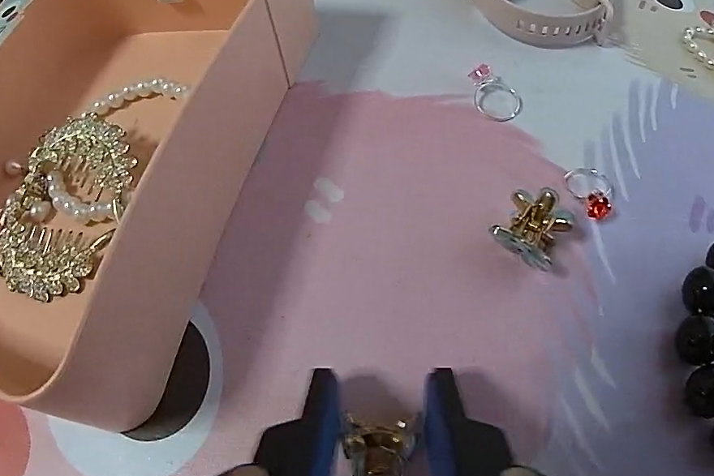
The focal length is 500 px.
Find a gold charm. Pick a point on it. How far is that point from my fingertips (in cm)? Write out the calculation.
Where the fingertips would meet: pixel (372, 389), depth ≈ 13.1 cm
Gold charm: pixel (536, 224), depth ≈ 13.4 cm
Forward = object depth - fingertip depth = 13.4 - 13.1 = 0.3 cm
Right of the fingertips ≈ 4.6 cm
Down from the fingertips ≈ -4.5 cm
Total distance = √(forward² + right² + down²) = √(0.3² + 4.6² + (-4.5)²) = 6.4 cm
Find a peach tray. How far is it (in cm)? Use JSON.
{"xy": [90, 355], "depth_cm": 9.9}
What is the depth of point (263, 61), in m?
0.16
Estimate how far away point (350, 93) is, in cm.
18.0
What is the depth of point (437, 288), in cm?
14.2
